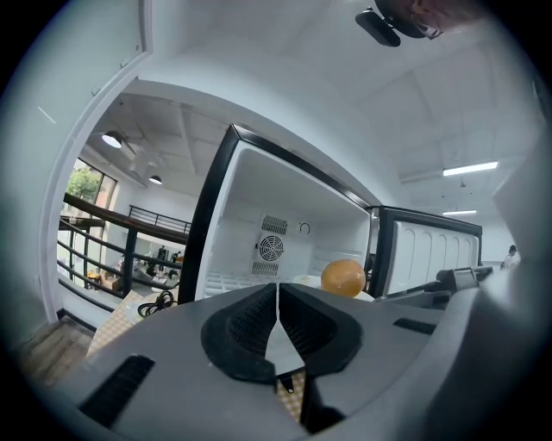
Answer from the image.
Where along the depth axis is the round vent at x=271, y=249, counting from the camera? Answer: It's roughly 40.4 centimetres from the lens.
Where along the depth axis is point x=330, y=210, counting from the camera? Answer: It's roughly 34.9 centimetres from the lens.
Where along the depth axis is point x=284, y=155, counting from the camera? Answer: It's roughly 19.8 centimetres from the lens.
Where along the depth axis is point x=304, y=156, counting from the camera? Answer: It's roughly 145.4 centimetres from the lens.
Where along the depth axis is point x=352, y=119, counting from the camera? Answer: It's roughly 177.8 centimetres from the lens.
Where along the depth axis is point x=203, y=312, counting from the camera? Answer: It's roughly 5.9 centimetres from the lens.
